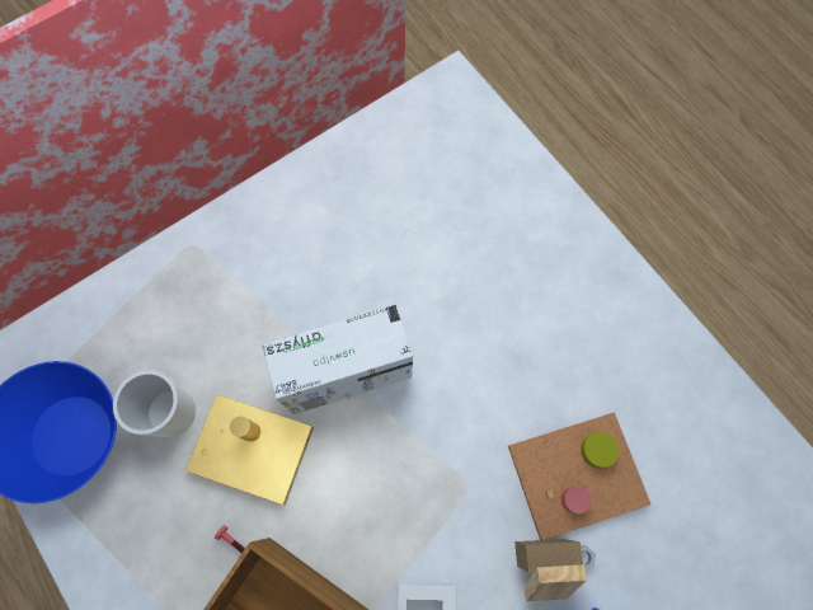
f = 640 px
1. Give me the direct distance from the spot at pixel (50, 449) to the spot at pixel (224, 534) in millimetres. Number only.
263
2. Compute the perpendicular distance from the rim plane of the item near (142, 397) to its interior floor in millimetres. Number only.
88
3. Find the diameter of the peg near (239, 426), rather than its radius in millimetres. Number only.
25
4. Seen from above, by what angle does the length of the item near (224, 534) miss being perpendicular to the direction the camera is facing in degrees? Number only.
35
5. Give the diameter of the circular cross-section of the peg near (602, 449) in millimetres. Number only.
45
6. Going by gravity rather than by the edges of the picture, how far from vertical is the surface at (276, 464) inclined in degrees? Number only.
90
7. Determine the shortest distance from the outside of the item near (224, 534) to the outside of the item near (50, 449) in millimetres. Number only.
161
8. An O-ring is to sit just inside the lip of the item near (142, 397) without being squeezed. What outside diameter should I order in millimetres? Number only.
68
